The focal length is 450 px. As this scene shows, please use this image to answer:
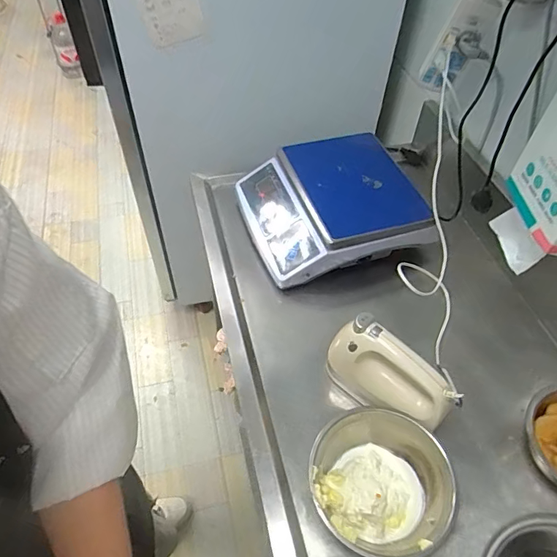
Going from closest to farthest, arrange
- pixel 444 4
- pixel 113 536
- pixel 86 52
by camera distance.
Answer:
pixel 113 536 < pixel 444 4 < pixel 86 52

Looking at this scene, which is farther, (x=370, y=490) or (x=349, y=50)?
(x=349, y=50)

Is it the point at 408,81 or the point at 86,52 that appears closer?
the point at 408,81

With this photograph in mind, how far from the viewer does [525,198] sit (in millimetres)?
672

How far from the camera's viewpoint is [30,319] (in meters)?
0.299

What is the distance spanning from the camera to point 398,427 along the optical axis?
64.6 cm

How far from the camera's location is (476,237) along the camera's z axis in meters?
0.943

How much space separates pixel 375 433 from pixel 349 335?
14.9 cm

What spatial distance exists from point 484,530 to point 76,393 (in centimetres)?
56.5

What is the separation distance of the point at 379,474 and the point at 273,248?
0.434 m

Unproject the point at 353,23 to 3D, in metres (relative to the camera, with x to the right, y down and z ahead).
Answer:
(0.178, -0.605, 1.078)

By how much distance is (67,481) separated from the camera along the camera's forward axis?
0.327 m

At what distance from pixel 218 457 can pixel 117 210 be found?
1206mm

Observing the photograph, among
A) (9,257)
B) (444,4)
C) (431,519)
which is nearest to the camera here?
(9,257)

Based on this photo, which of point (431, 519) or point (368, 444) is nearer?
point (431, 519)

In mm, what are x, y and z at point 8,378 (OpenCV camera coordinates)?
(-181, 67, 295)

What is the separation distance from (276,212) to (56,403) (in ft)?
2.097

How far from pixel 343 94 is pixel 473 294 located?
721 mm

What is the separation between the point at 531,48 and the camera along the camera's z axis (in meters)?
0.768

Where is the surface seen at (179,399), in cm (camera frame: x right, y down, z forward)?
(-33.2, 40.5, 148.2)

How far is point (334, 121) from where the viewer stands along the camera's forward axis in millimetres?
1382

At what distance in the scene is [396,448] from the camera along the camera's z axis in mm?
651

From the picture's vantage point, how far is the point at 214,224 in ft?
3.093
